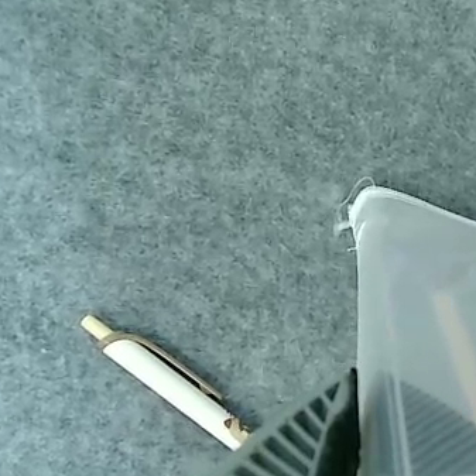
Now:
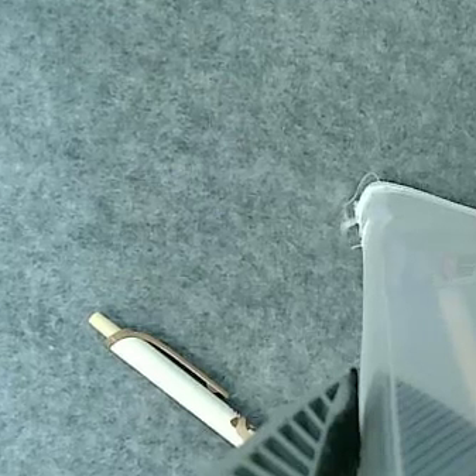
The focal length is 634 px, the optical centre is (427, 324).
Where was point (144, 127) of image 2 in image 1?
[135, 130]
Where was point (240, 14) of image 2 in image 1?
[230, 17]
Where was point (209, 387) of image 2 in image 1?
[202, 389]
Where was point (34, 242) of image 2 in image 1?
[26, 245]
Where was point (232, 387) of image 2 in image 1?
[225, 389]
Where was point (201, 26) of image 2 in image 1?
[190, 29]
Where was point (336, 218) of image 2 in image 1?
[328, 219]
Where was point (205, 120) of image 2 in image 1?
[196, 123]
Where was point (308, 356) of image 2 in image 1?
[301, 357]
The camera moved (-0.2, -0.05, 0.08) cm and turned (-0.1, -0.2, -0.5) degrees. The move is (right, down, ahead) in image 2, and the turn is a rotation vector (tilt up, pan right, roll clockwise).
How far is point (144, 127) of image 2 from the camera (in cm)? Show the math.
Match in image 1: (135, 130)
Lens distortion: small
Corrected for the turn = (135, 130) rotated by (0.1, 0.2, 0.5) degrees = (139, 127)
Disparity in x = 139 - 144 = -5 px, too small to triangulate
Estimated depth ≈ 24.0 cm
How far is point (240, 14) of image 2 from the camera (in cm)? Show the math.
Match in image 1: (230, 17)
Lens distortion: small
Corrected for the turn = (230, 17) rotated by (0.1, 0.2, 0.5) degrees = (235, 14)
Disparity in x = 235 - 240 = -5 px, too small to triangulate
Estimated depth ≈ 24.1 cm
